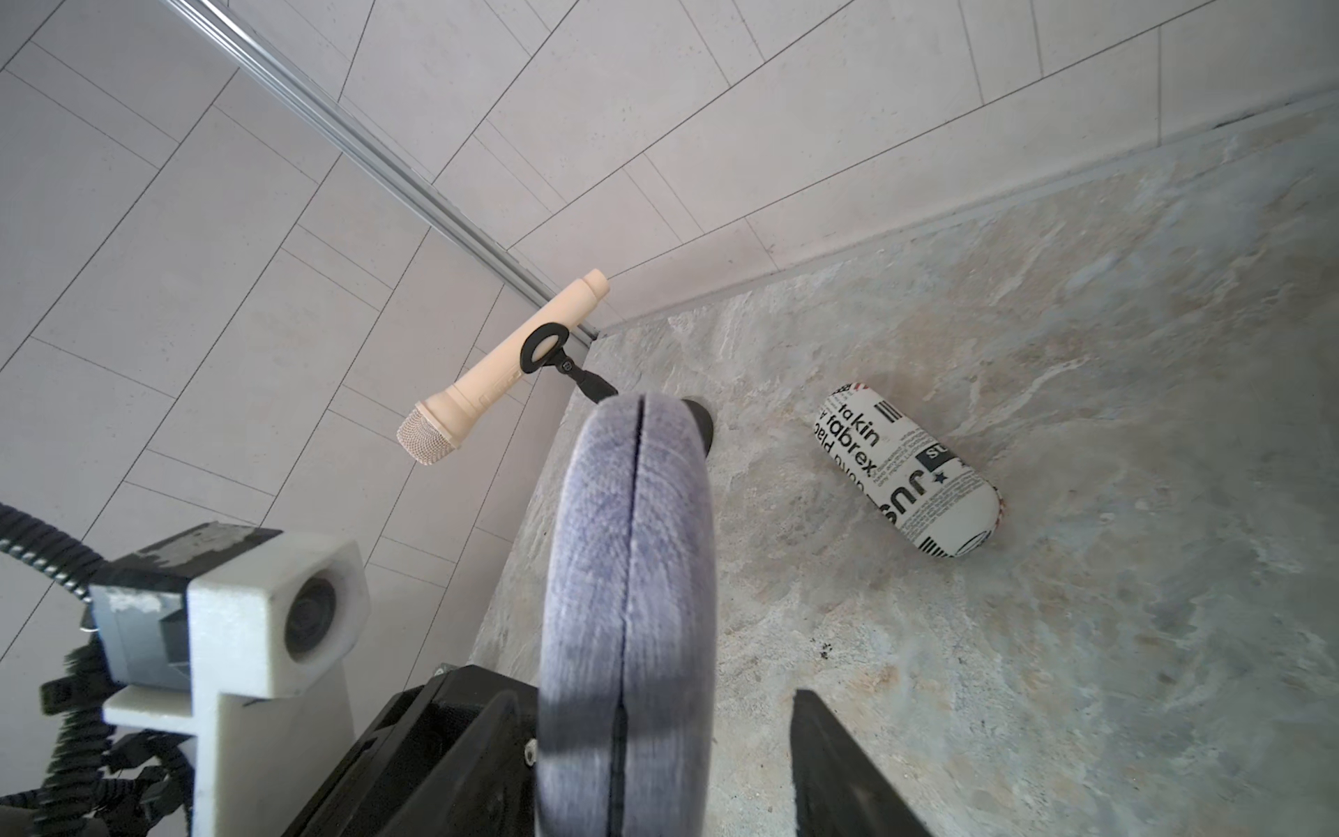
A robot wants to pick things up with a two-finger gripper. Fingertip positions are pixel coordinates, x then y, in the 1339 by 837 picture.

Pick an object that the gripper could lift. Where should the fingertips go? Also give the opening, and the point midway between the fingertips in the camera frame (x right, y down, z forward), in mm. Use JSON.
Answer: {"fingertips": [[849, 495], [932, 422]], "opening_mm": 82, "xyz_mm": [197, 12, 382]}

